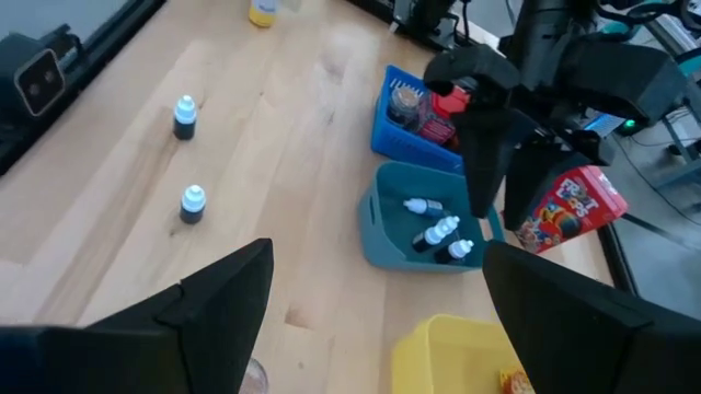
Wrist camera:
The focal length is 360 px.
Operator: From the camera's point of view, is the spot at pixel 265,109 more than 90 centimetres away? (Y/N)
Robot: N
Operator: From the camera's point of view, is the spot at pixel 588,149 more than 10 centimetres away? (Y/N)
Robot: Y
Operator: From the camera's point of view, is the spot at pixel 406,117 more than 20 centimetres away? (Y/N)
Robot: Y
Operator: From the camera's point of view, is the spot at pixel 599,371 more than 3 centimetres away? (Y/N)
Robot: Y
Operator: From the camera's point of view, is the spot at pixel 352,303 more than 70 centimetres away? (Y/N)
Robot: N
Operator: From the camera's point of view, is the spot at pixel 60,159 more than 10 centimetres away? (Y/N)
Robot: Y
